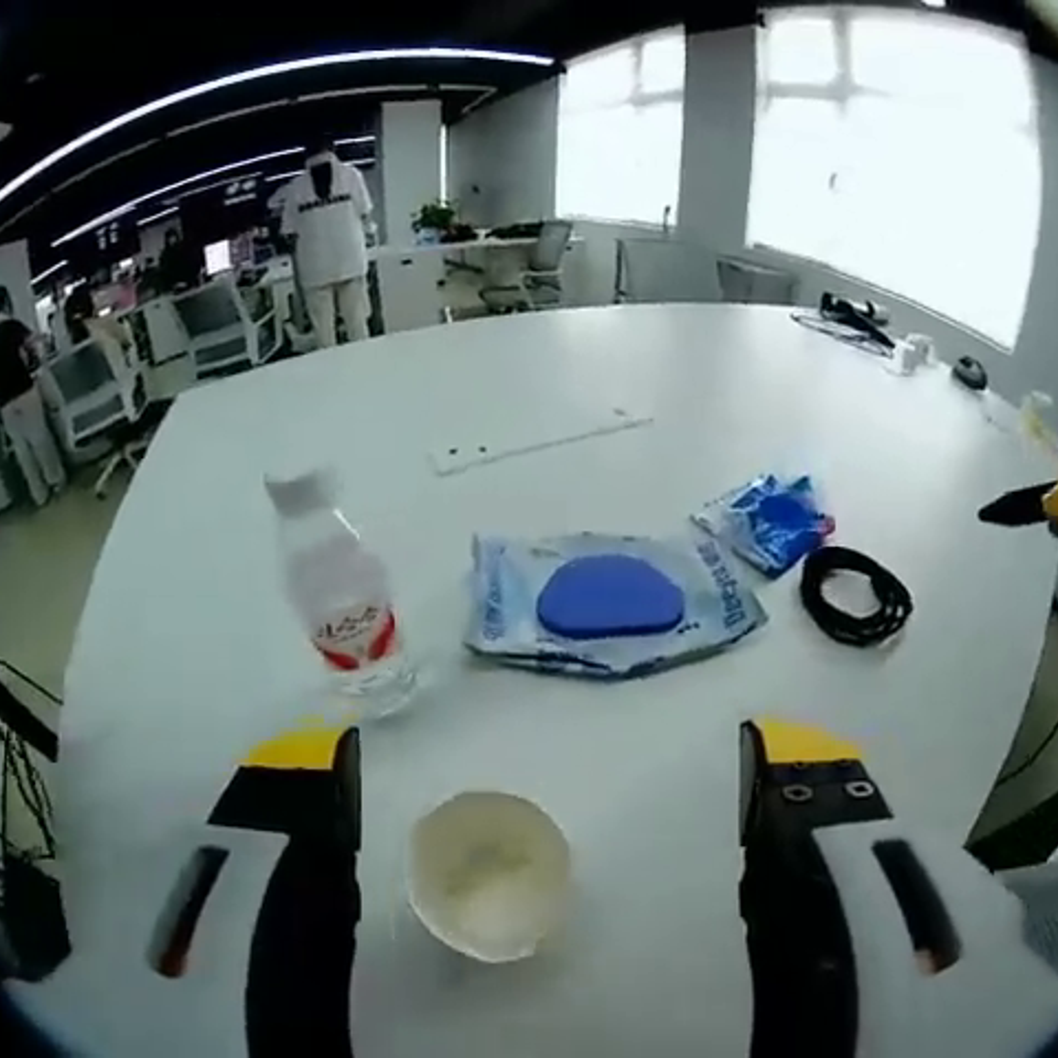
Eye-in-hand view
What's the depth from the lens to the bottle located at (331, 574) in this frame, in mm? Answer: Its depth is about 196 mm.
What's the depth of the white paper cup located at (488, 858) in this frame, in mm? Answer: Its depth is about 150 mm.
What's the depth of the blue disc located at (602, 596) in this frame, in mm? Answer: Its depth is about 344 mm.
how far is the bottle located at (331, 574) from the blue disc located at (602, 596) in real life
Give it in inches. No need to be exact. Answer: Looks like 8 in.
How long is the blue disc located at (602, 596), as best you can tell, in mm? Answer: Probably 108 mm.
